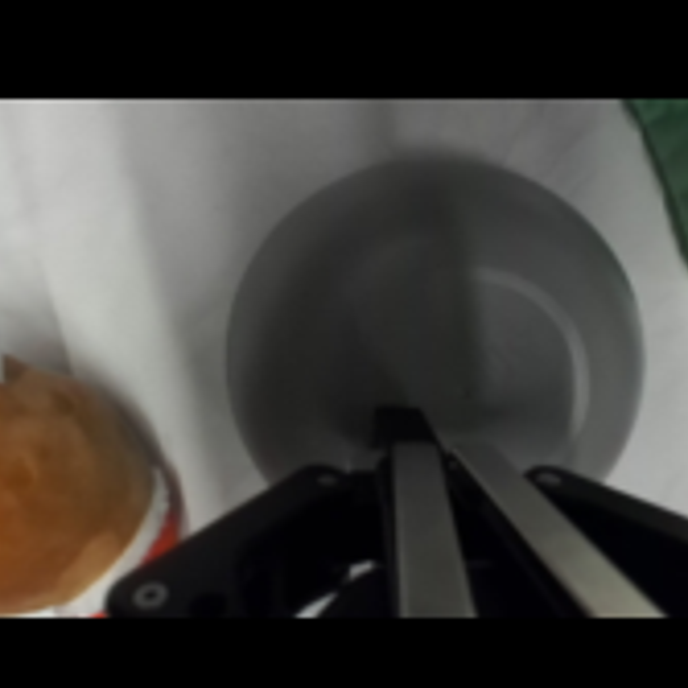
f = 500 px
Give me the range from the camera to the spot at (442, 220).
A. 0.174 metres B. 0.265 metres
A. 0.174 metres
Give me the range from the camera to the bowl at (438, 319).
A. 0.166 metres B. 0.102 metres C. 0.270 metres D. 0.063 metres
A. 0.166 metres
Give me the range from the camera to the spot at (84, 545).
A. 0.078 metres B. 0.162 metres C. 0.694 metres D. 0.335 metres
B. 0.162 metres
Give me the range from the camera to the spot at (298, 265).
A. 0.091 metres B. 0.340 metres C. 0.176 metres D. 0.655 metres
C. 0.176 metres
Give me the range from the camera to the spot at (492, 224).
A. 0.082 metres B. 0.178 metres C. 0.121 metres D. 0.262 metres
B. 0.178 metres
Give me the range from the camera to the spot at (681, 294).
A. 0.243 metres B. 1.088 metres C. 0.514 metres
A. 0.243 metres
